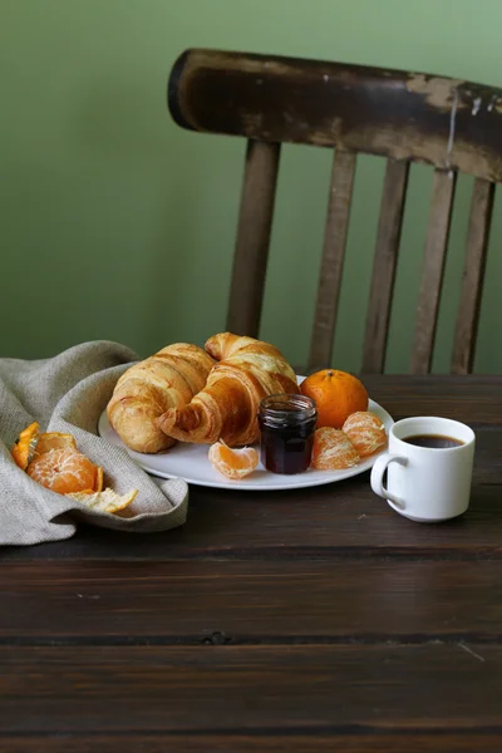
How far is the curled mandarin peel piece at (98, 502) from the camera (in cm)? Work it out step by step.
Edges: (67, 495), (135, 499)
Actual size ~ 5.0 cm
Apparent size = sqrt((135 - 67)**2 + (499 - 495)**2) = 68 px
Focal length ~ 1720 px
Depth = focal length * actual size / apparent size = 1720 * 5.0 / 68 = 126.5 cm
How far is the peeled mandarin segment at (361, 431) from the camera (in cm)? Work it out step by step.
Edges: (353, 413), (379, 451)
Actual size ~ 3.7 cm
Apparent size = sqrt((379 - 353)**2 + (451 - 413)**2) = 46 px
Depth = focal length * actual size / apparent size = 1720 * 3.7 / 46 = 138.3 cm
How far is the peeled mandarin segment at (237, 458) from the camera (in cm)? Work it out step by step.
Edges: (208, 458), (259, 458)
Actual size ~ 3.9 cm
Apparent size = 259 - 208 = 51 px
Depth = focal length * actual size / apparent size = 1720 * 3.9 / 51 = 131.5 cm
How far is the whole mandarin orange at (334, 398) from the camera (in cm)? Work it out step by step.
Edges: (312, 373), (340, 428)
Actual size ~ 5.0 cm
Apparent size = sqrt((340 - 312)**2 + (428 - 373)**2) = 62 px
Depth = focal length * actual size / apparent size = 1720 * 5.0 / 62 = 138.7 cm
